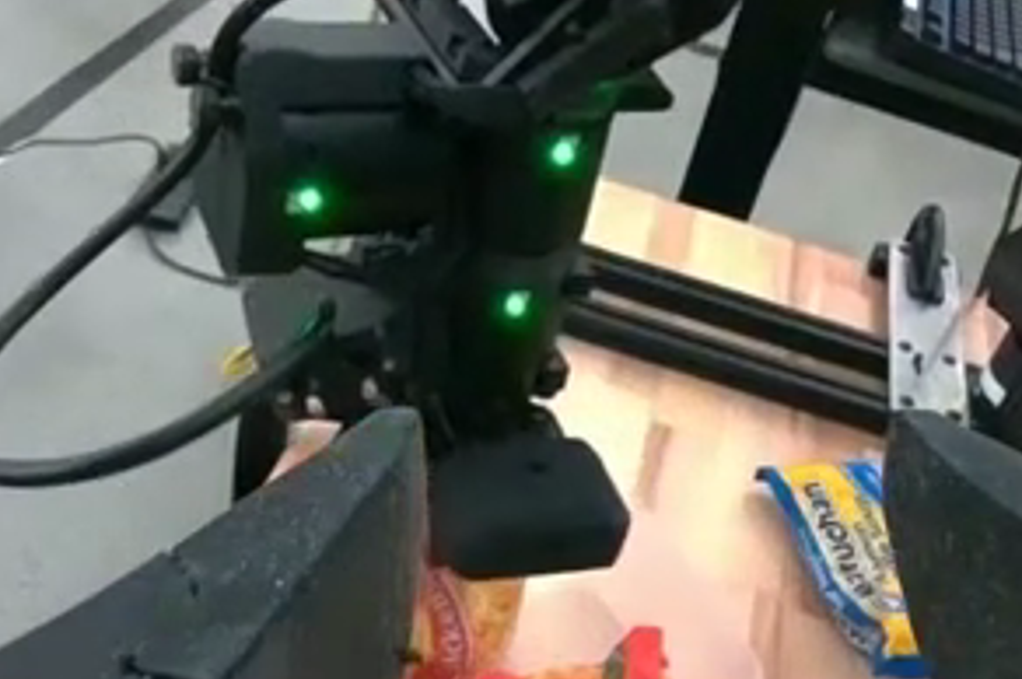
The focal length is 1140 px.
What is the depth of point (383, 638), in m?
0.090
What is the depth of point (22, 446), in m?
1.588
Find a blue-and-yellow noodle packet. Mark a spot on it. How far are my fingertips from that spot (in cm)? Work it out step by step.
Where the fingertips would meet: at (661, 458), depth: about 11.0 cm
Blue-and-yellow noodle packet: at (820, 491), depth: about 62.4 cm
Ahead = object depth - fingertip depth = 62.4 - 11.0 = 51.4 cm
Right of the fingertips: about 13.5 cm
Down from the fingertips: about 10.9 cm
Total distance = sqrt(ahead^2 + right^2 + down^2) = sqrt(51.4^2 + 13.5^2 + 10.9^2) = 54.2 cm
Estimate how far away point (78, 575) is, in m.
1.452
